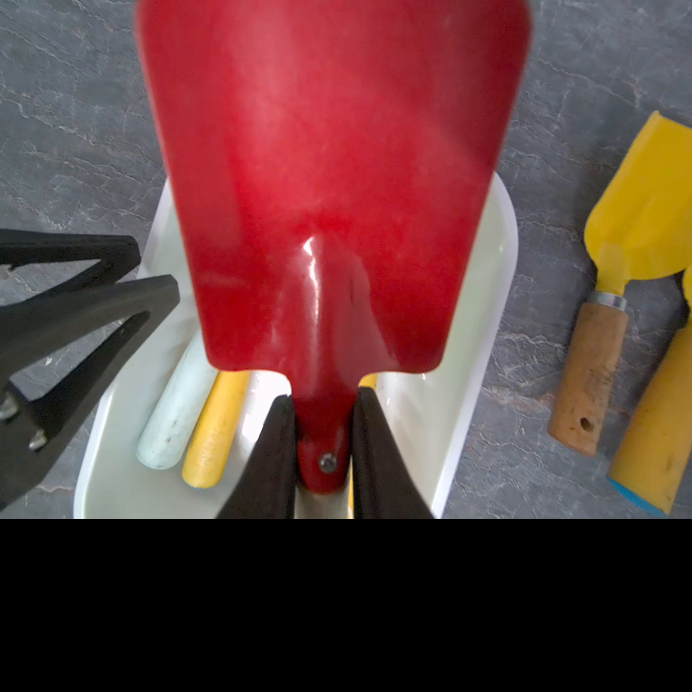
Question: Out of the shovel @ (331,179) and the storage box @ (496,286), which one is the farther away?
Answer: The storage box lies farther out.

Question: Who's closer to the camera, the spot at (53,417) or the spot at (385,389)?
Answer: The spot at (53,417) is in front.

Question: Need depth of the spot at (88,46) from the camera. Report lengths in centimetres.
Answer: I'd say 19.6 centimetres.

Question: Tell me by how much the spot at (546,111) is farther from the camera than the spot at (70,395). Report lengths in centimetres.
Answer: Something like 10.4 centimetres.

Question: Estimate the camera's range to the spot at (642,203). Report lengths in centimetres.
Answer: Depth: 19.4 centimetres.

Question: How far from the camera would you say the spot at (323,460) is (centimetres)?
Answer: Close to 7.9 centimetres.

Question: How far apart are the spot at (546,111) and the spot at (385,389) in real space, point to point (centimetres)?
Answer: The distance is about 20.8 centimetres.

